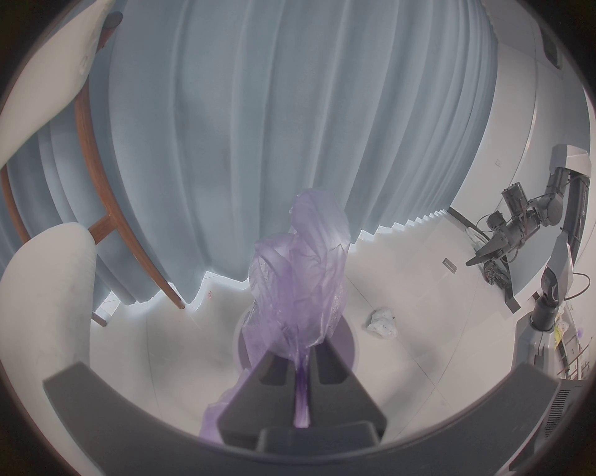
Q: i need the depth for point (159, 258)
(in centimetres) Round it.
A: 31 centimetres.
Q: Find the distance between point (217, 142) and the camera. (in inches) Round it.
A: 11 inches.
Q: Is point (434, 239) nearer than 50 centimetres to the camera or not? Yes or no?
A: No.
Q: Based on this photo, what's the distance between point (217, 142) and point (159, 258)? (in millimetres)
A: 298 millimetres.
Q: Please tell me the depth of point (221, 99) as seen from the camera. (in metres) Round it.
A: 0.22 metres.
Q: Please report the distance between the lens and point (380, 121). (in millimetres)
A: 473 millimetres.
